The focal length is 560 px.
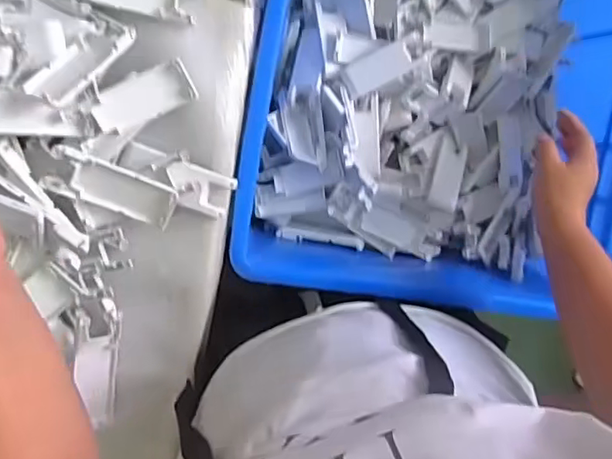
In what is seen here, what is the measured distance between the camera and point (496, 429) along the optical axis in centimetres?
26.6

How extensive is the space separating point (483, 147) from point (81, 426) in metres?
0.544

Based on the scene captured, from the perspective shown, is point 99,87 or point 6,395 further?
point 99,87

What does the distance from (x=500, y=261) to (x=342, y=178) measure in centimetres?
21.8

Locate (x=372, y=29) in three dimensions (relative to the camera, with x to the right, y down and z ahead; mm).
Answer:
(81, -242, 636)

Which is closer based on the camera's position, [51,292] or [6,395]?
[6,395]

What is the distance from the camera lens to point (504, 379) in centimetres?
48.1

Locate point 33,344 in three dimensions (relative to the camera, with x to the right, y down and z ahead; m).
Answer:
(-0.160, 0.065, 0.358)

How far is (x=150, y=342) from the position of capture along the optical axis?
558 mm

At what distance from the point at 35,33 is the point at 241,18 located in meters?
0.170

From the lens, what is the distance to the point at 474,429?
26.9cm

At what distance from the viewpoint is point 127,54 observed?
1.592 ft

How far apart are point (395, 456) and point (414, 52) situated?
494 mm

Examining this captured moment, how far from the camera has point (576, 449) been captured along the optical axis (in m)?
0.246

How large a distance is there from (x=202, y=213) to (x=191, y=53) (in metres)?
0.144

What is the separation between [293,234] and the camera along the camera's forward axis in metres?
0.679

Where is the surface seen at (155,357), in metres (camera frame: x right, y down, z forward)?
(-0.139, 0.116, 0.560)

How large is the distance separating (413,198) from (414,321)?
22.5cm

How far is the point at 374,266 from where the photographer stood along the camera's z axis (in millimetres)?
689

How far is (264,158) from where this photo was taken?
0.669 metres
